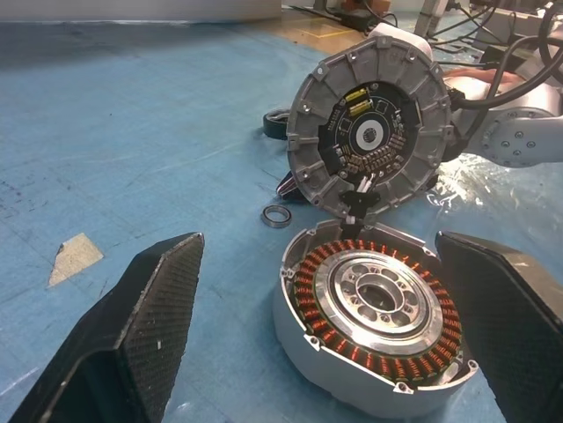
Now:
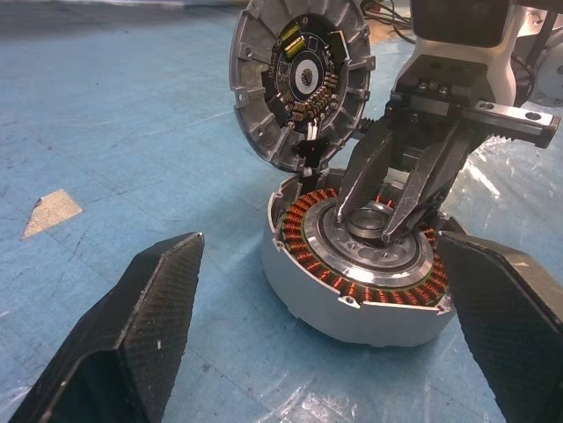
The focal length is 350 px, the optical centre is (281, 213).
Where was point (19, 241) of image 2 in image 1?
[45, 290]
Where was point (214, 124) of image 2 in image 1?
[225, 157]
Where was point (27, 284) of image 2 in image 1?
[54, 337]
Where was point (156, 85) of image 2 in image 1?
[167, 115]
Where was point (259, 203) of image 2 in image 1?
[272, 244]
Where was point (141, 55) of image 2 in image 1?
[152, 81]
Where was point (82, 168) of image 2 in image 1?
[100, 210]
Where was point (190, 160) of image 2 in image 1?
[204, 199]
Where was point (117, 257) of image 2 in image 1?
hidden
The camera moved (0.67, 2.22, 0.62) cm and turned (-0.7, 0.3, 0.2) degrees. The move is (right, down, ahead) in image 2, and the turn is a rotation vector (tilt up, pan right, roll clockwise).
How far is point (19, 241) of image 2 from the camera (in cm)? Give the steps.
In image 1: (45, 290)
Lens distortion: small
Corrected for the turn = (45, 290) rotated by (0.7, -0.3, -0.2) degrees = (43, 287)
Parallax in y = 287 - 241 = 46 px
Pixels from centre = 287 - 213 = 74 px
Depth = (focal length * move down - pixels from centre * move ahead) / parallax = (350 * 2.22 - 74 * 0.62) / 46 = (777 - 45.88) / 46 = 731.12 / 46 = 15.9 cm
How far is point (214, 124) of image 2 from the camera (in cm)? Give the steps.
In image 1: (225, 157)
Lens distortion: small
Corrected for the turn = (225, 157) rotated by (0.7, -0.3, -0.2) degrees = (223, 153)
Parallax in y = 153 - 124 = 29 px
Pixels from centre = 153 - 213 = -60 px
Depth = (focal length * move down - pixels from centre * move ahead) / parallax = (350 * 2.22 - (-60) * 0.62) / 29 = (777 - (-37.2)) / 29 = 814.2 / 29 = 28.1 cm
